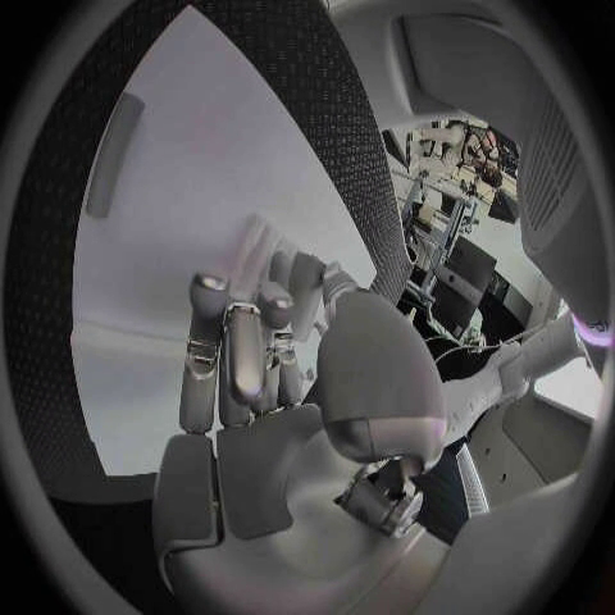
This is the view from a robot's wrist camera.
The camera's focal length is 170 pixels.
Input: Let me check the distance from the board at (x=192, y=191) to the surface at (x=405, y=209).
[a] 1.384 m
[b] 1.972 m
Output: [a] 1.384 m
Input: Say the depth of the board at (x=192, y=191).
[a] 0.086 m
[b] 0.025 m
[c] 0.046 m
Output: [a] 0.086 m
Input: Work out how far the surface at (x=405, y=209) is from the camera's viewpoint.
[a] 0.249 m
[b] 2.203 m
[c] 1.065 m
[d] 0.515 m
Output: [c] 1.065 m
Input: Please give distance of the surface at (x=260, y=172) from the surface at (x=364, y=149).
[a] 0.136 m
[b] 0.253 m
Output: [a] 0.136 m
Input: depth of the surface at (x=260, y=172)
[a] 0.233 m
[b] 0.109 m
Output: [b] 0.109 m
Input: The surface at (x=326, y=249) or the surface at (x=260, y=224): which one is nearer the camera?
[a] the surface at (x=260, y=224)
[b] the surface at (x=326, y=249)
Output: [a] the surface at (x=260, y=224)
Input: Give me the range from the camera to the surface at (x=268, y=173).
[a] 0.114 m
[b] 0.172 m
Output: [a] 0.114 m
